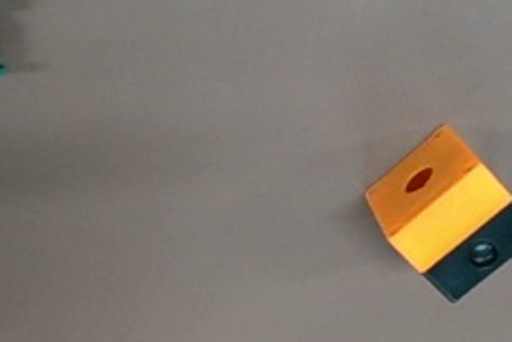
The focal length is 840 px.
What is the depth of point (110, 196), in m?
0.56
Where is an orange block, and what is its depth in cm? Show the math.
Pixel: (437, 194)
Edge pixels: (388, 240), (481, 160)
Apparent span = √((481 − 388)² + (240 − 160)²) = 123 px
Real span ≈ 7.2 cm
Distance = focal length × real span ÷ apparent span = 840 × 7.2 ÷ 123 = 49.2 cm
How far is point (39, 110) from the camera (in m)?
0.54
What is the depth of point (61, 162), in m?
0.55
